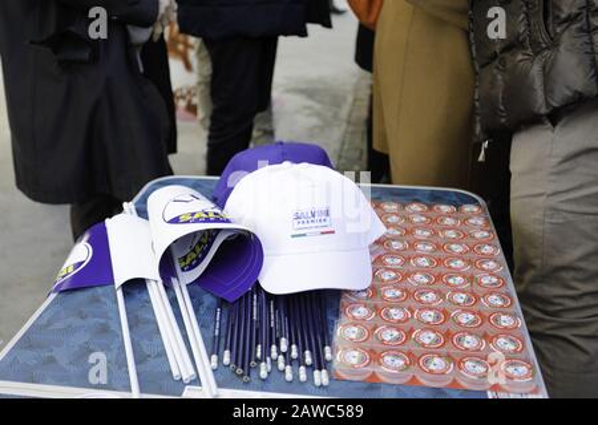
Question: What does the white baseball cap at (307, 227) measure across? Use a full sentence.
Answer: The true width of the white baseball cap at (307, 227) is 0.20 m.

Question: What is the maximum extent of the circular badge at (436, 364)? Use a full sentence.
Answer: From one end to the other, the circular badge at (436, 364) is roughly 0.05 m.

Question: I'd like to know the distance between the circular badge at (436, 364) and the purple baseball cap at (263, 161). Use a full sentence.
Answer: The segment joining the circular badge at (436, 364) and the purple baseball cap at (263, 161) has a length of 0.48 m.

